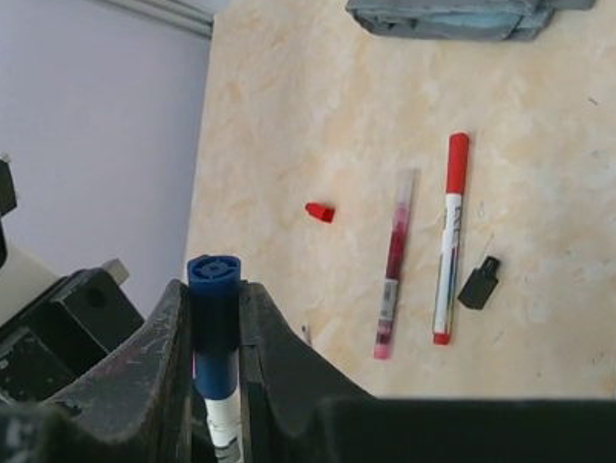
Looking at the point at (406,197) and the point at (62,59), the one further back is the point at (62,59).
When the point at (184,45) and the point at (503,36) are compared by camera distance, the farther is the point at (184,45).
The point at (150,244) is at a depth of eighty-six centimetres.
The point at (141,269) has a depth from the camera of eighty-five centimetres.
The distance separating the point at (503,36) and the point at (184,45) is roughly sixty-five centimetres.
